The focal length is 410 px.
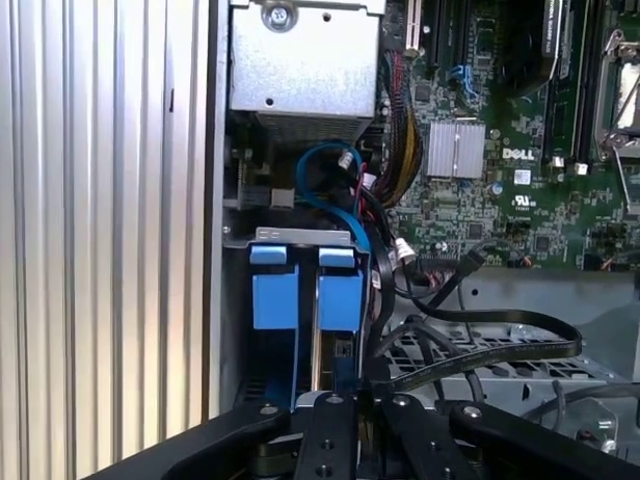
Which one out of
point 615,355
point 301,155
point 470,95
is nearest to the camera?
point 301,155

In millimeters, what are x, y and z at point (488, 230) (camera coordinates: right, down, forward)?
(138, -8, 333)

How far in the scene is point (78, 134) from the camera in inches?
13.05

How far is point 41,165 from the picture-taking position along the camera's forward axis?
13.03 inches

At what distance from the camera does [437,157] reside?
31.7 centimetres

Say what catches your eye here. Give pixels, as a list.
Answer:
- black wire (480,354)

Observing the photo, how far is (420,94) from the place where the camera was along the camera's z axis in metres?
0.318

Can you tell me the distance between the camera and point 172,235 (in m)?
0.341

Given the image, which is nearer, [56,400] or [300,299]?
[300,299]

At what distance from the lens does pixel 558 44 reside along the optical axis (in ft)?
0.820

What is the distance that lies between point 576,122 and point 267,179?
0.236 metres

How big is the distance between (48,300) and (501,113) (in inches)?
15.70

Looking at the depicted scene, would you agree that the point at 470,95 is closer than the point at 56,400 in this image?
Yes

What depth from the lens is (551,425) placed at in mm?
254

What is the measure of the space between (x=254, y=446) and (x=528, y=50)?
11.14 inches

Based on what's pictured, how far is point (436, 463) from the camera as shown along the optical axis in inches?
3.24

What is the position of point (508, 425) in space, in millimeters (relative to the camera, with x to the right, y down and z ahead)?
(46, 45, 98)

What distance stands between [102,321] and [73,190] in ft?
0.362
